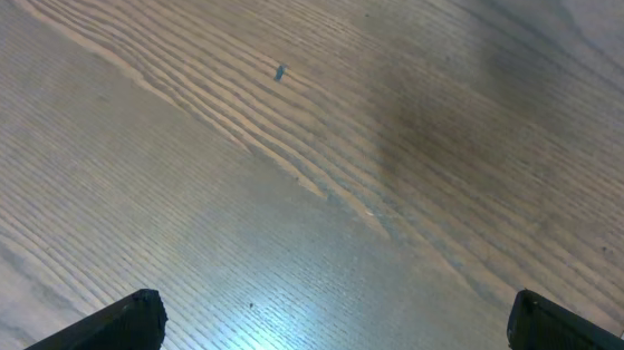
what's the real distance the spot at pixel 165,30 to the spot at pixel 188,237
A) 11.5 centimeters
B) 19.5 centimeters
B
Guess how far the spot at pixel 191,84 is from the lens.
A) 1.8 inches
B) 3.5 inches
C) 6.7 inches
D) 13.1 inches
D
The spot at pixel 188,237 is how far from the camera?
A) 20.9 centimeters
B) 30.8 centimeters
B
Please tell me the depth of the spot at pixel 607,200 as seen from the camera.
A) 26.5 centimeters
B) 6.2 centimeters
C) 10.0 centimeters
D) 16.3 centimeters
A
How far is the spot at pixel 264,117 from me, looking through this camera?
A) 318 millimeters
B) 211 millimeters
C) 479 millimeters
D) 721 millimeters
A
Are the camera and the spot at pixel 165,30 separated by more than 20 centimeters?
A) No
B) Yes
B
